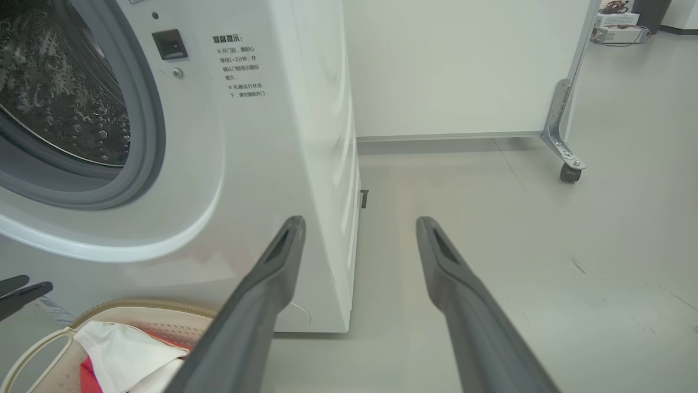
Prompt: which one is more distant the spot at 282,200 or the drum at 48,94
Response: The drum at 48,94 is the more distant one.

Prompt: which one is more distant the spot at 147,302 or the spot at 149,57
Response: The spot at 147,302 is the more distant one.

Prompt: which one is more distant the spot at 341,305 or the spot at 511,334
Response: The spot at 341,305 is the more distant one.

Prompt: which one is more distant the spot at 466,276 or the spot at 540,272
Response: The spot at 540,272 is the more distant one.

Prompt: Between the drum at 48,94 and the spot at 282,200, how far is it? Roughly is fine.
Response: That's roughly 20 inches.

